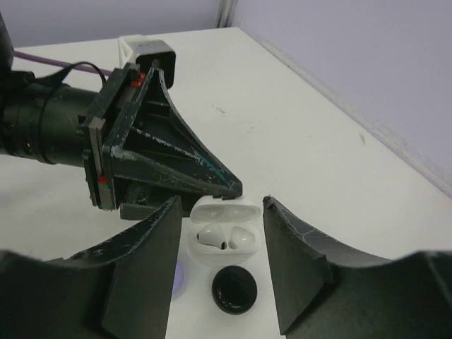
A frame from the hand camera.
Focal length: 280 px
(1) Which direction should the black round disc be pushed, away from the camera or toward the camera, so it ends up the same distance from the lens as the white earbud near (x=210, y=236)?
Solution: toward the camera
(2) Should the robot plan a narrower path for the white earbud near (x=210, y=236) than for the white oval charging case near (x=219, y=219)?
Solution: yes
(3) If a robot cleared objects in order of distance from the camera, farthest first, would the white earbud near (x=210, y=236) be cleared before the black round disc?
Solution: no
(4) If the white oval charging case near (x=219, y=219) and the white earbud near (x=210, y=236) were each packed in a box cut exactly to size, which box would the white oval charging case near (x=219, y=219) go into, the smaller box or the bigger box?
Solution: the bigger box
